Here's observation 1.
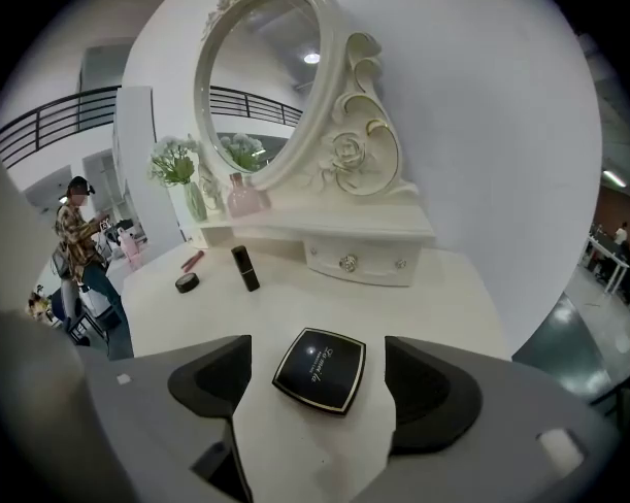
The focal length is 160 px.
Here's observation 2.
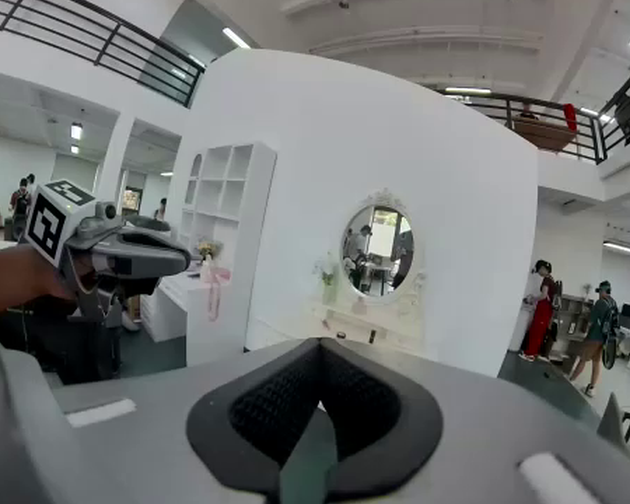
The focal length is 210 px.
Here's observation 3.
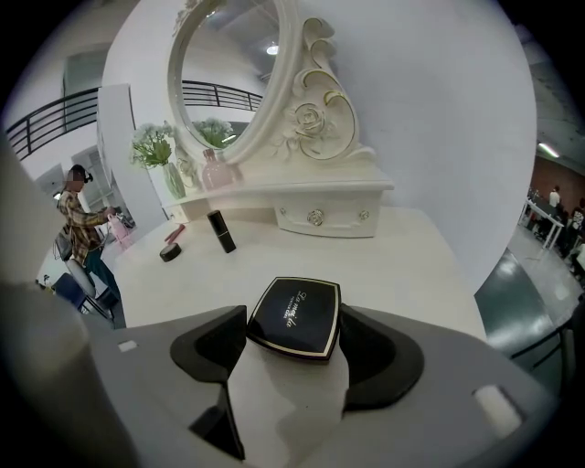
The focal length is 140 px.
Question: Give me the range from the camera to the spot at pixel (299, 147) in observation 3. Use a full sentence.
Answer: The depth of the spot at pixel (299, 147) in observation 3 is 10.2 inches.

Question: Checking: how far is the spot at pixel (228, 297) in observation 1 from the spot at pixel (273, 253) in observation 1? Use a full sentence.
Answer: The 3D distance between the spot at pixel (228, 297) in observation 1 and the spot at pixel (273, 253) in observation 1 comes to 5.7 inches.

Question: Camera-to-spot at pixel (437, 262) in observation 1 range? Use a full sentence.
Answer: The distance from the camera to the spot at pixel (437, 262) in observation 1 is 9.2 inches.

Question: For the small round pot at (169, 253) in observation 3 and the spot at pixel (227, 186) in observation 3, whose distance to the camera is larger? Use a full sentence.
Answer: Comparing how far the small round pot at (169, 253) in observation 3 and the spot at pixel (227, 186) in observation 3 are from the camera, the farther is the spot at pixel (227, 186) in observation 3.

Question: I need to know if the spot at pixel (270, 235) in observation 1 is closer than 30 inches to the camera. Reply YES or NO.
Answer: YES.

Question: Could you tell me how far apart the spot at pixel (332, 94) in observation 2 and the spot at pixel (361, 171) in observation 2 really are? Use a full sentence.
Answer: Between the spot at pixel (332, 94) in observation 2 and the spot at pixel (361, 171) in observation 2, the distance is 31.2 inches.

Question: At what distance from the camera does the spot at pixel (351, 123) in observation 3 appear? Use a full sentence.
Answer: The distance from the camera to the spot at pixel (351, 123) in observation 3 comes out to 7.7 inches.

